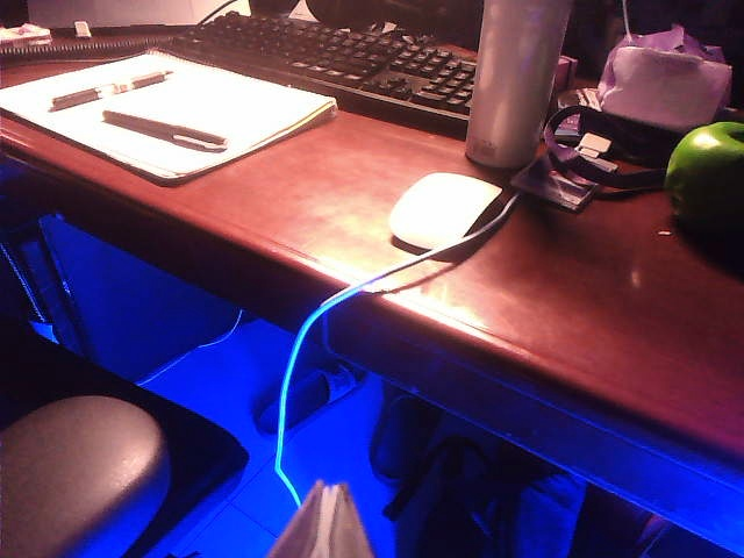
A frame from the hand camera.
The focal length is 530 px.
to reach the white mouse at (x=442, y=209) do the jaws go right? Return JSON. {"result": true}
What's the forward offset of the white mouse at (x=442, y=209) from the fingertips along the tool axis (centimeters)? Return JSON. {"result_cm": 29}
